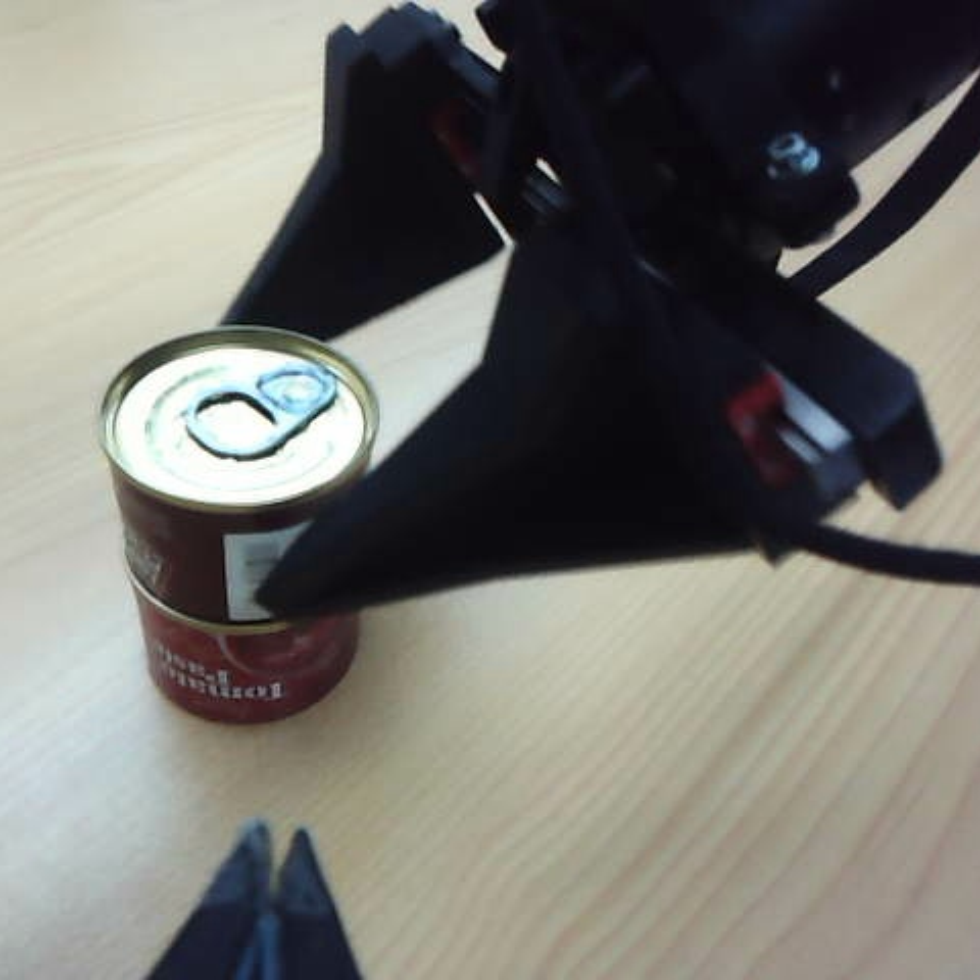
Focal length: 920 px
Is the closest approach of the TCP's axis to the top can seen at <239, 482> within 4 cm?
yes
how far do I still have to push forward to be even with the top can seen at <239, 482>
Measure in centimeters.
approximately 8.7 cm
